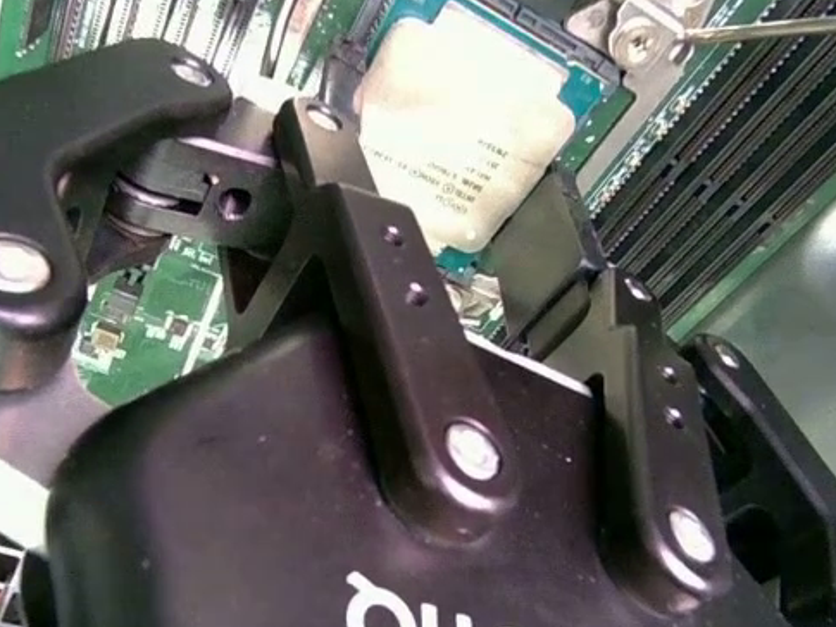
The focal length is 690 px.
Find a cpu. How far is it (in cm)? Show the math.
Position in the image: (480, 107)
Opposite edges: (372, 50), (536, 181)
Size in the image = √((536 - 372)² + (181 - 50)²) = 210 px
Physical size ≈ 4.4 cm
Depth = focal length × physical size / size in the image = 690 × 4.4 / 210 = 14.5 cm
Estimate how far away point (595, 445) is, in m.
0.08
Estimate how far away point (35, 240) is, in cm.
6.3
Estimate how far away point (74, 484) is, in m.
0.06
